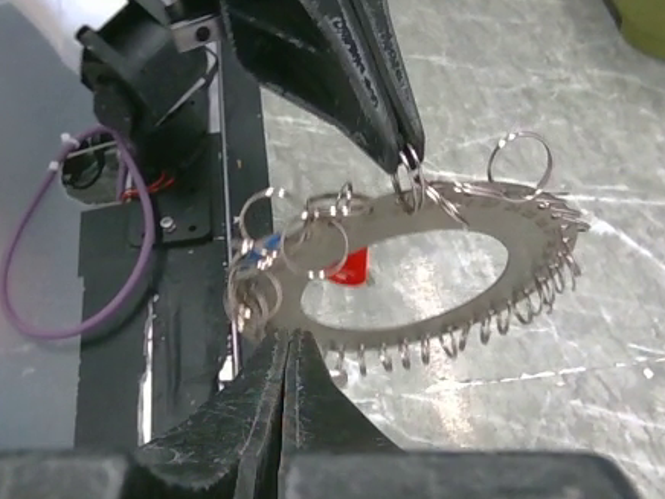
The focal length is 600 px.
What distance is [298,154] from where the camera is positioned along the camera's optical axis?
0.541 m

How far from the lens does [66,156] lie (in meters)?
0.548

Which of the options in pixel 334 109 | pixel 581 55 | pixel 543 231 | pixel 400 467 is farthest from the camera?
pixel 581 55

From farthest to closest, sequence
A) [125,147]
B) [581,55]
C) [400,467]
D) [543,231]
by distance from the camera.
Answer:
[581,55]
[125,147]
[543,231]
[400,467]

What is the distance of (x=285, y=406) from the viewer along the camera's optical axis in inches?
3.71

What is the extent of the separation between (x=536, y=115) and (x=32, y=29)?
53.3cm

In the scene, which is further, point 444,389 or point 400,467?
point 444,389

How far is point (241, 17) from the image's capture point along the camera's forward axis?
199mm

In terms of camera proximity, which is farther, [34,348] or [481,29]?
[481,29]

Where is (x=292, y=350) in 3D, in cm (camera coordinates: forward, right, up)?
(12.6, -0.9, -2.1)

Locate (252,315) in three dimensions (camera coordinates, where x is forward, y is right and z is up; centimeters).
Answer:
(21.4, -2.9, -2.4)

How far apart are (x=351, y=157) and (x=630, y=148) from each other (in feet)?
0.781

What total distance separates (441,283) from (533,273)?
231 mm

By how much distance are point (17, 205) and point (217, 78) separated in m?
0.223

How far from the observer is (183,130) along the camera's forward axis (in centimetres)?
50.0

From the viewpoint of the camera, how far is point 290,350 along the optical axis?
0.412 ft

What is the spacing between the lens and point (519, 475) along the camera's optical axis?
3.3 cm

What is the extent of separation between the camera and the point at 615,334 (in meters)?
0.440

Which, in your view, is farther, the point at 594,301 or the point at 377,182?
the point at 377,182

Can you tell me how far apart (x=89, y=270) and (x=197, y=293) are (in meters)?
0.095

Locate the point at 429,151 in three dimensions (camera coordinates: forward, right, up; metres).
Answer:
(0.533, 0.085, 0.085)

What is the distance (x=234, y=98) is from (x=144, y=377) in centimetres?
28.4

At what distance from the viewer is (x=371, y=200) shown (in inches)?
7.48
